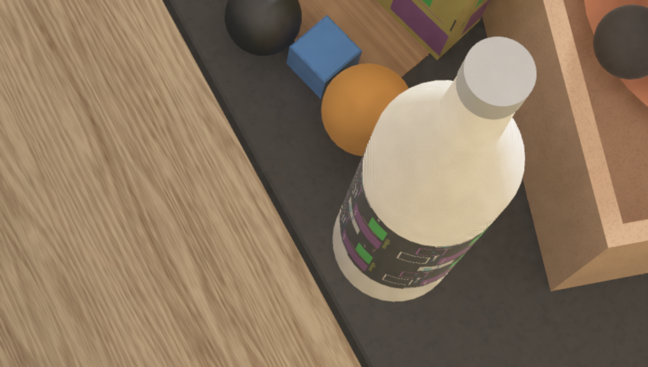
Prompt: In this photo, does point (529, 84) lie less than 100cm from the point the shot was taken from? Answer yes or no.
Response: Yes.

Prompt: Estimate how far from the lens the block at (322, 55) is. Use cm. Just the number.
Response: 82.5

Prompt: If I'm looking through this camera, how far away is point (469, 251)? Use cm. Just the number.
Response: 83.6

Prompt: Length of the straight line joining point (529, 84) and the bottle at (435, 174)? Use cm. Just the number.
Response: 8.7

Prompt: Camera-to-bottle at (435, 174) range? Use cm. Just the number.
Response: 61.6

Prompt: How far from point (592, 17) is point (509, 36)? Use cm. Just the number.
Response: 6.6

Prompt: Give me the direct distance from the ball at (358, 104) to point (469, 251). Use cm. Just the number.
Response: 12.1

